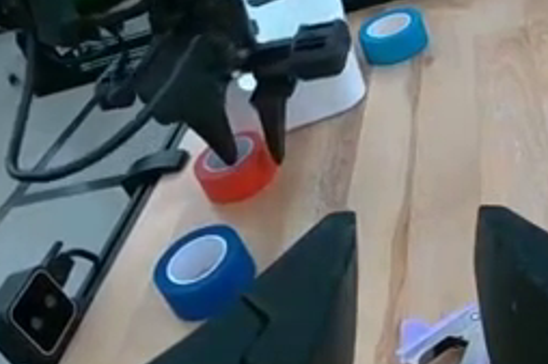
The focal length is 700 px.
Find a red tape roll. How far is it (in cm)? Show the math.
Position in the image: (229, 184)
Endpoints: (201, 187), (268, 153)
Size in the image = √((268 − 201)² + (187 − 153)²) = 75 px
Physical size ≈ 5.7 cm
Depth = focal length × physical size / size in the image = 700 × 5.7 / 75 = 53.2 cm
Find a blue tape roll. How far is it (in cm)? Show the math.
Position in the image: (206, 266)
Endpoints: (167, 298), (244, 247)
Size in the image = √((244 − 167)² + (298 − 247)²) = 92 px
Physical size ≈ 5.6 cm
Depth = focal length × physical size / size in the image = 700 × 5.6 / 92 = 42.6 cm
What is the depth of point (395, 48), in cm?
62.5
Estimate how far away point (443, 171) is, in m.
0.479
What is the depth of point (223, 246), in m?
0.451
